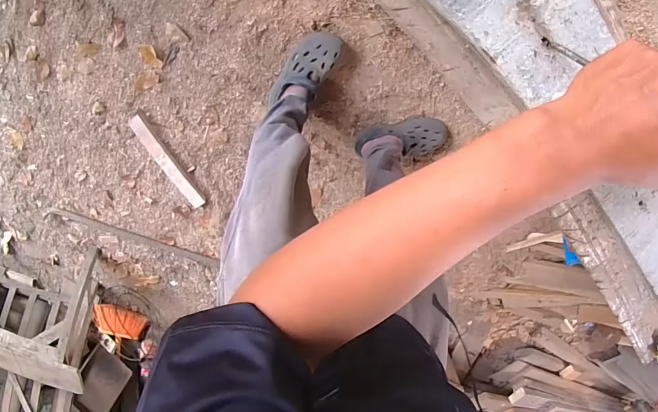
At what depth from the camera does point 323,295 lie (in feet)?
0.725

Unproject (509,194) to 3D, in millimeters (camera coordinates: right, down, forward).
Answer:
(100, -8, 203)

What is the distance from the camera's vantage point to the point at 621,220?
13.50 inches

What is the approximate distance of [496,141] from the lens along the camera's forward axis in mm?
214

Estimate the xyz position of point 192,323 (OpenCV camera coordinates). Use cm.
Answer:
(-9.0, 7.0, 23.3)

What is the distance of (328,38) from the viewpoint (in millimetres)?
980

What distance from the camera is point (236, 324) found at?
0.717 feet

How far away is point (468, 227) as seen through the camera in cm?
21.3

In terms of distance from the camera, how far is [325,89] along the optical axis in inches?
44.45

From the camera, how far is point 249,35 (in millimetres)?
996

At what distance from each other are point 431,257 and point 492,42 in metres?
0.158

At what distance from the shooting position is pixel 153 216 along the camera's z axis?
1.334m

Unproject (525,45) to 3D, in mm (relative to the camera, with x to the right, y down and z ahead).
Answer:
(133, -121, 243)
